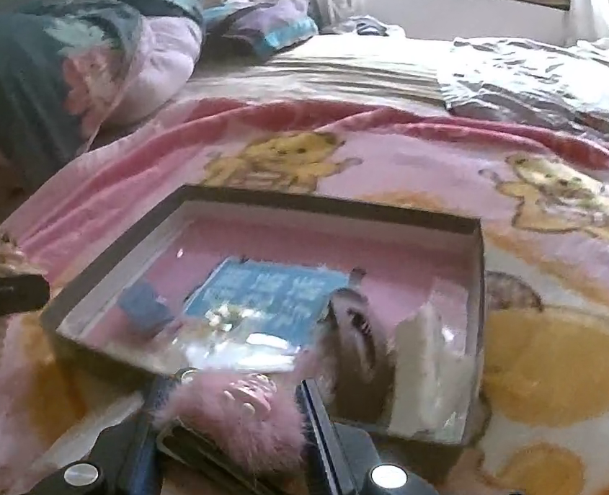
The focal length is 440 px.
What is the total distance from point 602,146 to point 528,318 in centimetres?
45.2

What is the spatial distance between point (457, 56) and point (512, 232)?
1.00 m

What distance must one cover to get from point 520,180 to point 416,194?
15.1 centimetres

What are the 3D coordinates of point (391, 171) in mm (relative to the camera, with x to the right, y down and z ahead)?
(109, -94, 535)

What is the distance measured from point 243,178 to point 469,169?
0.935ft

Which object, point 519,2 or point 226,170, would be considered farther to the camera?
point 519,2

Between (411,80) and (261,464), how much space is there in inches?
38.78

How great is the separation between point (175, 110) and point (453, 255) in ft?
1.78

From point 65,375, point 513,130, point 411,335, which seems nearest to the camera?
point 411,335

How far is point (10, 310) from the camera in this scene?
0.538 feet

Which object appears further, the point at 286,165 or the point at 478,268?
the point at 286,165

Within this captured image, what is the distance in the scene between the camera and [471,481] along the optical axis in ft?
0.70

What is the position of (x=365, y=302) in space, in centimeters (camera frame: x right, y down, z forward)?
(4.3, 3.8, 30.6)

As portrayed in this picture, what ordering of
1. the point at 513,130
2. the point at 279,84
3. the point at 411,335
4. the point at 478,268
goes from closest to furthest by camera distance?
the point at 411,335, the point at 478,268, the point at 513,130, the point at 279,84

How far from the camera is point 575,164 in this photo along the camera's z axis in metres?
0.55

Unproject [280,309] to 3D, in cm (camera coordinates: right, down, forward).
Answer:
(-1.8, 4.7, 33.2)

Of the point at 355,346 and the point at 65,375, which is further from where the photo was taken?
the point at 65,375

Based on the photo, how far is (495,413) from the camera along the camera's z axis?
0.821ft

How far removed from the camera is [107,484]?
0.218ft

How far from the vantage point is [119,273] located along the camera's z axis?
367mm

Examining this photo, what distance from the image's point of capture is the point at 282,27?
1.33 m

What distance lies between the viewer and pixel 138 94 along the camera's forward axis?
732 mm

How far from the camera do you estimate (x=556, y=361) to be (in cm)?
27.7
